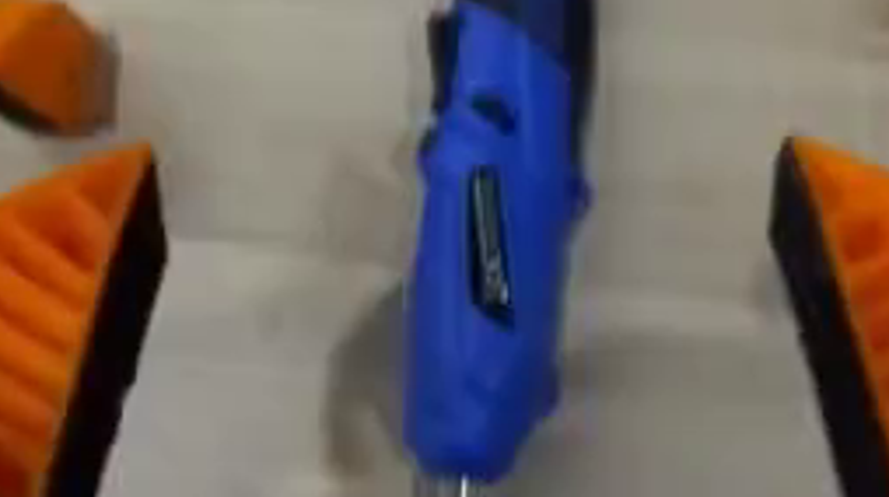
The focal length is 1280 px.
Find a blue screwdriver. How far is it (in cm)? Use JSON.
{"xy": [512, 33], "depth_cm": 41.2}
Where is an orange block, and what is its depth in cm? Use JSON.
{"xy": [22, 54], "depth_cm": 37.9}
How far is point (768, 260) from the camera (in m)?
0.432
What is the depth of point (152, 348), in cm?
42.6
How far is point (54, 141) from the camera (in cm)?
44.4
